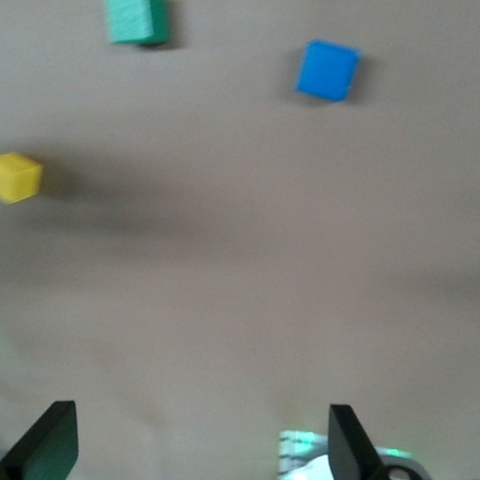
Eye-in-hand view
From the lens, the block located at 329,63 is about 16.9 inches away.
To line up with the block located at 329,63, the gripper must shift right.
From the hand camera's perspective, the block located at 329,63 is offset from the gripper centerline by 8.8 inches up.
